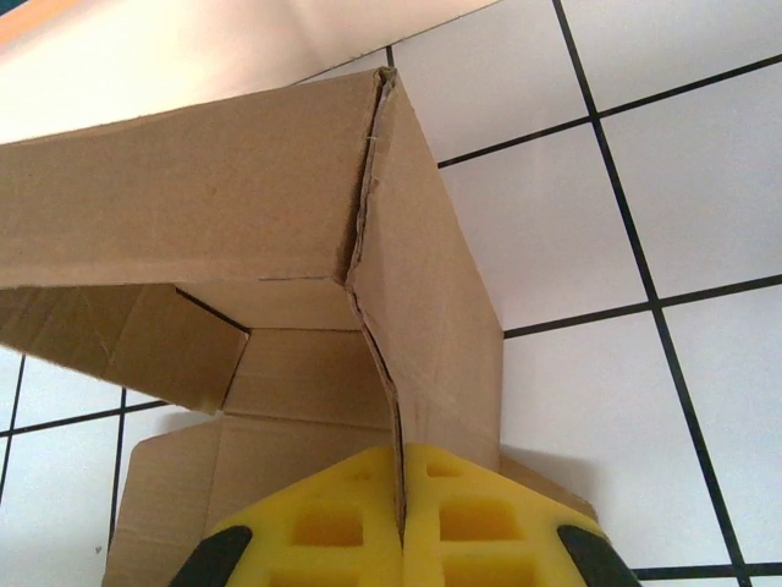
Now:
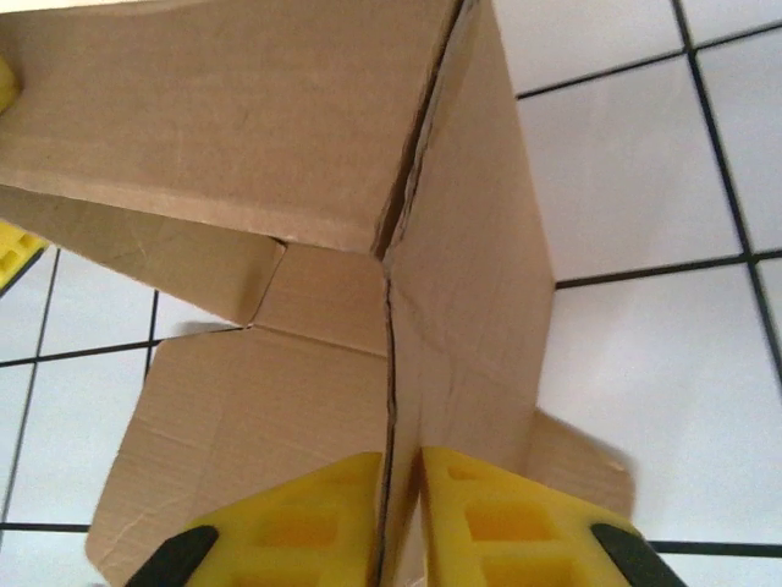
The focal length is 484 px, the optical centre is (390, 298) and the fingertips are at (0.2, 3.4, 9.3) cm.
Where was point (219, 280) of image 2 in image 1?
[184, 371]
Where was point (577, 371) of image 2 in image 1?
[528, 413]
